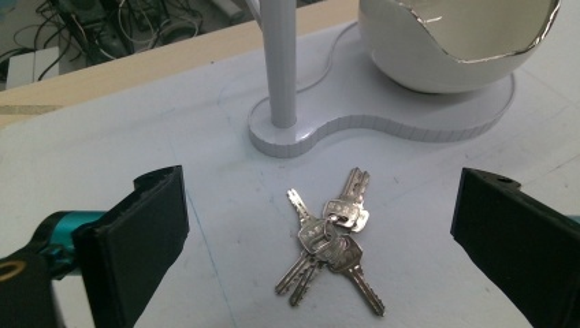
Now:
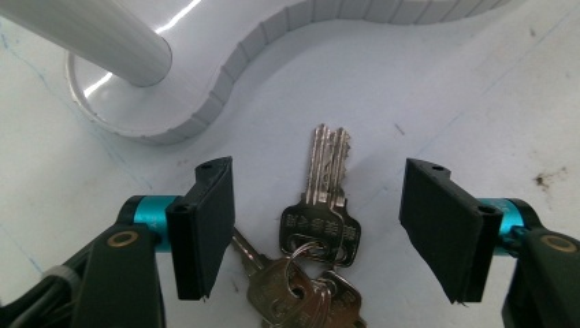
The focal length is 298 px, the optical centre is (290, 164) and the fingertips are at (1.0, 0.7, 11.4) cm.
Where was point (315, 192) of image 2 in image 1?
[348, 192]
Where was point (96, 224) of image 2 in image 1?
[227, 183]
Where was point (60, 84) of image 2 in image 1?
[236, 122]
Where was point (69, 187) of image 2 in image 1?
[220, 163]
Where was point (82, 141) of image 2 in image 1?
[235, 146]
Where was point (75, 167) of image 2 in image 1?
[227, 155]
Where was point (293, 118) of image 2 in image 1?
[343, 161]
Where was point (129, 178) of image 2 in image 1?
[252, 167]
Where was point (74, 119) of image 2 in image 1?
[235, 135]
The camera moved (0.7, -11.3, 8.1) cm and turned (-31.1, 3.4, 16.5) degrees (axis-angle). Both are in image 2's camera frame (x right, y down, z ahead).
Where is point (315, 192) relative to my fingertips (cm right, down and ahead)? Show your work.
Same point in image 1: (348, 192)
Lens distortion: small
Corrected for the turn = (348, 192) rotated by (31.1, -3.4, -16.5) degrees = (316, 5)
Parallax in y = 5 − 192 = -187 px
Pixels from centre = 5 − 164 = -159 px
Depth = (focal length × move down − pixels from centre × move ahead) ÷ parallax = (298 × (-11.3) − (-159) × 8.1) ÷ (-187) = (-3367.4 − (-1287.9)) ÷ (-187) = -2079.5 ÷ (-187) = 11.1 cm
Right of the camera = (x − centre x) × depth ÷ focal length = (315 − 290) × 11.1 ÷ 298 = 0.9 cm
Down from the camera = (y − centre y) × depth ÷ focal length = (192 − 164) × 11.1 ÷ 298 = 1.0 cm
From the fingertips = (right, down, depth) − fingertips = (0.9, 1.0, 11.1) − (1.0, 0.7, 11.4) = (-0.1, 0.3, -0.3) cm
Between the fingers? yes
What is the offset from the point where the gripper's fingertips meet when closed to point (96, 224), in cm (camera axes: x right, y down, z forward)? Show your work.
Same point in image 1: (227, 183)
Lens distortion: small
Corrected for the turn = (227, 183) rotated by (31.1, -3.4, -16.5) degrees = (184, 34)
Parallax in y = 34 − 224 = -190 px
Pixels from centre = 34 − 164 = -130 px
Depth = (focal length × move down − pixels from centre × move ahead) ÷ parallax = (298 × (-11.3) − (-130) × 8.1) ÷ (-190) = (-3367.4 − (-1053)) ÷ (-190) = -2314.4 ÷ (-190) = 12.2 cm
Right of the camera = (x − centre x) × depth ÷ focal length = (96 − 290) × 12.2 ÷ 298 = -7.9 cm
Down from the camera = (y − centre y) × depth ÷ focal length = (224 − 164) × 12.2 ÷ 298 = 2.5 cm
From the fingertips = (right, down, depth) − fingertips = (-7.9, 2.5, 12.2) − (1.0, 0.7, 11.4) = (-8.9, 1.8, 0.8) cm
Between the fingers? no
